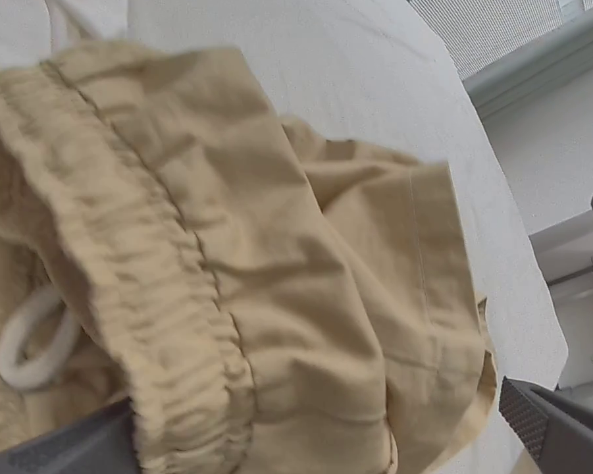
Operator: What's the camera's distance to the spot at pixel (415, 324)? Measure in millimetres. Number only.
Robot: 109
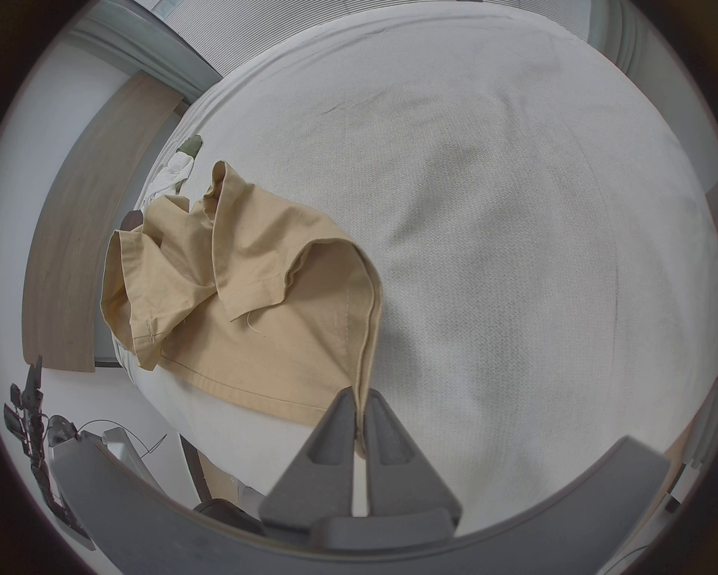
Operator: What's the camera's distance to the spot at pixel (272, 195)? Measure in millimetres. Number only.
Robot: 148
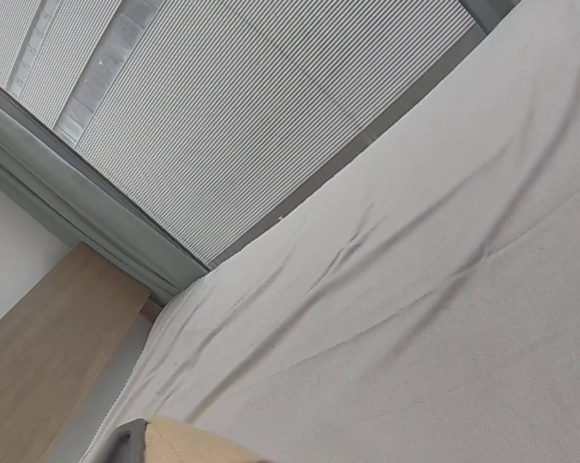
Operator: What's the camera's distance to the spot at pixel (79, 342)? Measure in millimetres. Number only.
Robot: 1045
